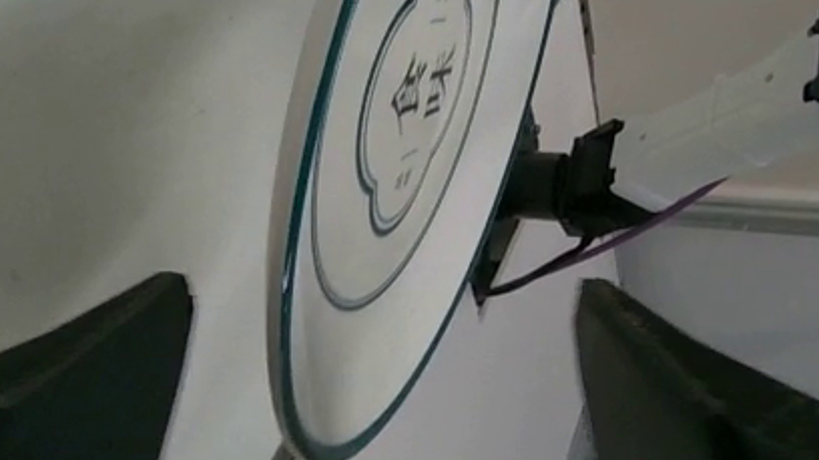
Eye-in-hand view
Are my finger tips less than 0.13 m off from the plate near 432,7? yes
